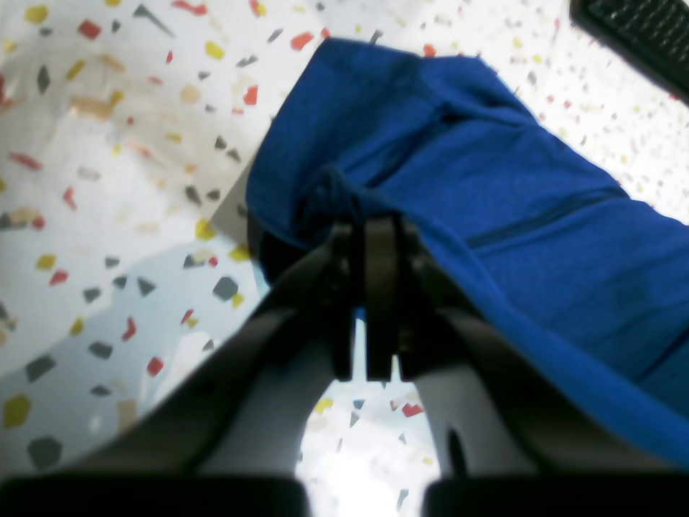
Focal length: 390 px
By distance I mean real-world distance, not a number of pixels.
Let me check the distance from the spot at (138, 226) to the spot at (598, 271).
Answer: 14.4 inches
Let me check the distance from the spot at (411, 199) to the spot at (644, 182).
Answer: 12.7 inches
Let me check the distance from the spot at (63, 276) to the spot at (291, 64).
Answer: 7.5 inches
